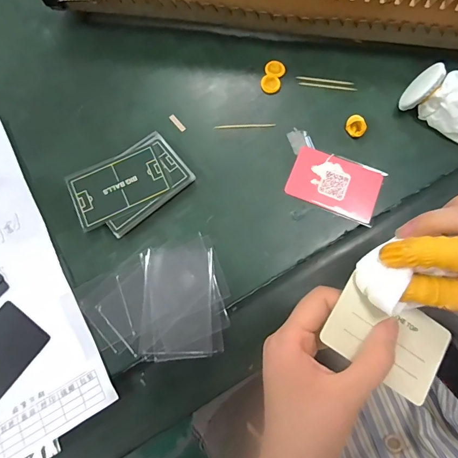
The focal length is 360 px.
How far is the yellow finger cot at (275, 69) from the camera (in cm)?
38.5
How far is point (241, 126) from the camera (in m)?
0.362
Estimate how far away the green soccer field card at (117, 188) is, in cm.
33.3
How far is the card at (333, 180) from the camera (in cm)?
34.9
